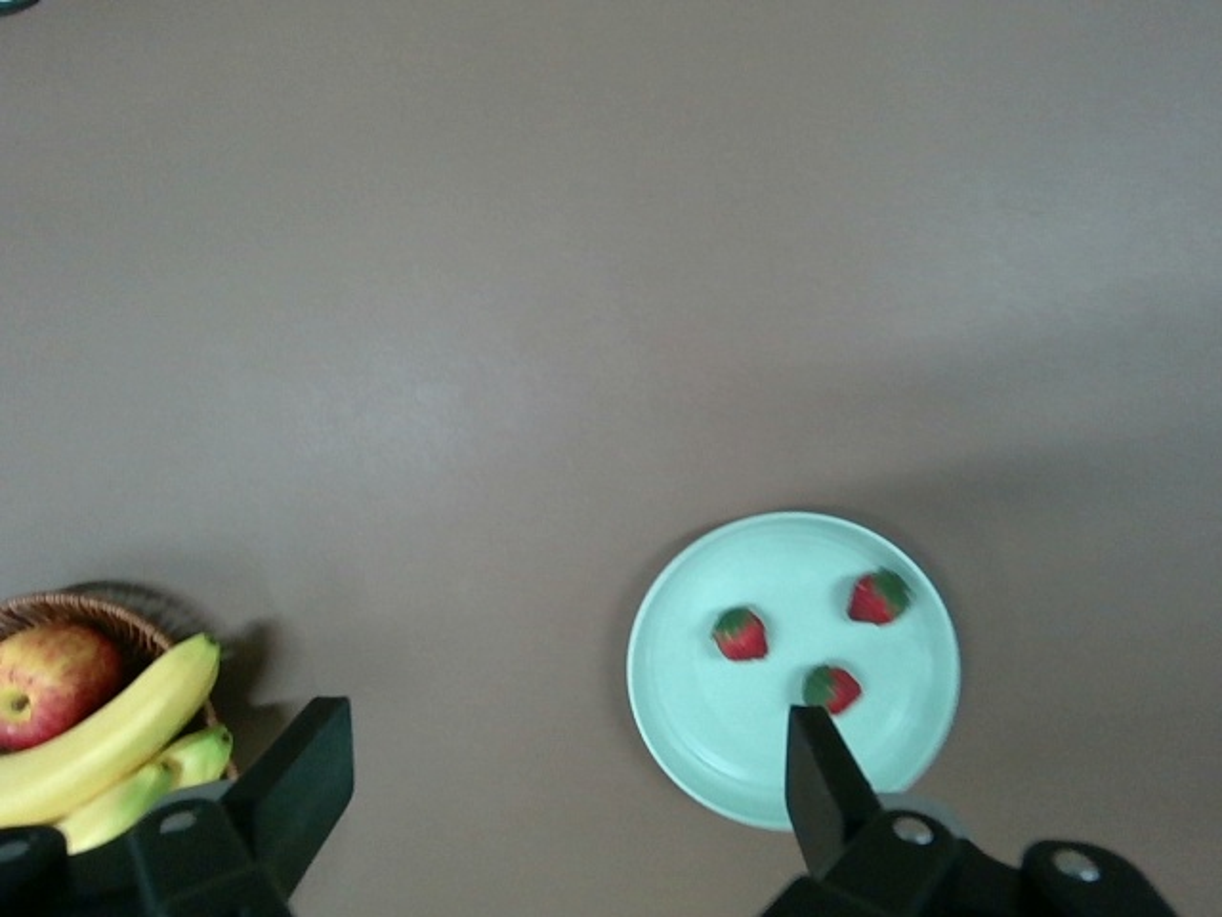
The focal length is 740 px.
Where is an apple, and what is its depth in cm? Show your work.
Pixel: (62, 669)
Edges: (62, 623), (62, 732)
Size in the image = 732 - 623 = 109 px
Real size ≈ 6.6 cm
Depth = focal length * real size / size in the image = 740 * 6.6 / 109 = 44.8 cm
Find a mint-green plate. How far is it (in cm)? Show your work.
Pixel: (711, 715)
Edges: (637, 718), (945, 612)
Size in the image = sqrt((945 - 637)^2 + (718 - 612)^2) = 326 px
Real size ≈ 19.8 cm
Depth = focal length * real size / size in the image = 740 * 19.8 / 326 = 44.9 cm
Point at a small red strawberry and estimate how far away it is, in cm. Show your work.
Pixel: (739, 639)
Edges: (739, 608), (739, 660)
Size in the image = 660 - 608 = 52 px
Real size ≈ 3.0 cm
Depth = focal length * real size / size in the image = 740 * 3.0 / 52 = 42.7 cm
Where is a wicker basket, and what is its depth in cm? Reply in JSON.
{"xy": [142, 640], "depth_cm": 48.2}
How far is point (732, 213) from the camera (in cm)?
44.9
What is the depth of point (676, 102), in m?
0.445
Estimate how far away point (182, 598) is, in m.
0.498
